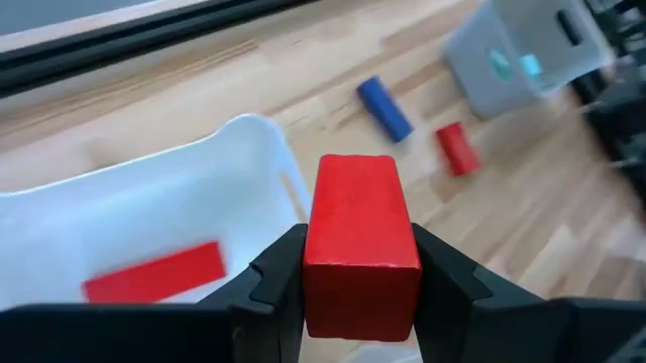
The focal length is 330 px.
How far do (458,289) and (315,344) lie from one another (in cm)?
25.3

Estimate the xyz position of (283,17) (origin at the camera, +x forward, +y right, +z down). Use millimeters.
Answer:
(345, -45, -177)

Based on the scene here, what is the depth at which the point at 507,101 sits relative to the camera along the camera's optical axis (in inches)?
15.52

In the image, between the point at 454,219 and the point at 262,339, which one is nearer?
the point at 262,339

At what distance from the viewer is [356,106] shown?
1.177ft

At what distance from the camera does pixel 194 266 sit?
0.254 m

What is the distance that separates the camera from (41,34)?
249 mm

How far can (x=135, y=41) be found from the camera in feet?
0.881

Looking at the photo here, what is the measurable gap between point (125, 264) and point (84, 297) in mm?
32

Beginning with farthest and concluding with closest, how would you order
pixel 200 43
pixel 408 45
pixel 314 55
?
1. pixel 408 45
2. pixel 314 55
3. pixel 200 43

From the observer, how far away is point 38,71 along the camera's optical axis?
24.0 cm

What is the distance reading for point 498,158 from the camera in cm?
43.5

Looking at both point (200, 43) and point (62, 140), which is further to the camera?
point (200, 43)

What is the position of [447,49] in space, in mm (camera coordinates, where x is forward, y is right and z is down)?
(429, 161, -178)

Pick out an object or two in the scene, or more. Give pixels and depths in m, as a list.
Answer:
- red block [357,242]: 0.083 m

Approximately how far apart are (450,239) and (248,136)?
10.14 inches

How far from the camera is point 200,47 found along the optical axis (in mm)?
302

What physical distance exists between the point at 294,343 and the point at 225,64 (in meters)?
0.288
